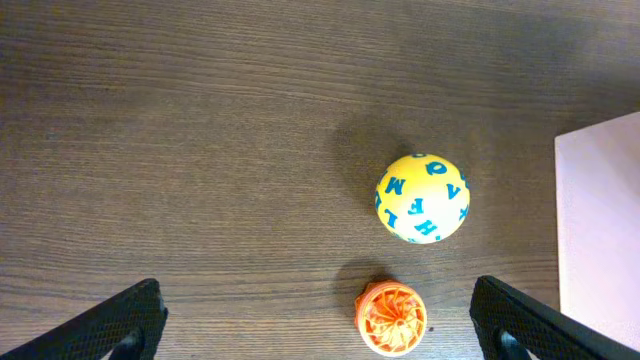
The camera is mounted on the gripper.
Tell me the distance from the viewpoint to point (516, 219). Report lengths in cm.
28.7 centimetres

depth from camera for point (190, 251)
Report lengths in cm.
24.7 centimetres

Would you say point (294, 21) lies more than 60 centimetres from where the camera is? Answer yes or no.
no

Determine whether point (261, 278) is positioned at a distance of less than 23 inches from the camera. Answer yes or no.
yes

